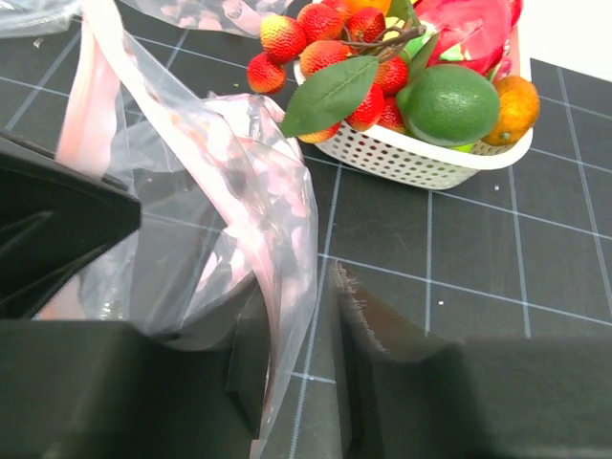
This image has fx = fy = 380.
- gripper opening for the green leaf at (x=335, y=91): 3.9 cm.
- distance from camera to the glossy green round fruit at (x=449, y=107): 28.8 cm.
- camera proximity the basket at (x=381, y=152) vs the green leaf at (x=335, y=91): The green leaf.
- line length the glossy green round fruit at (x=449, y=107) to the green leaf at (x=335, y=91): 9.1 cm.
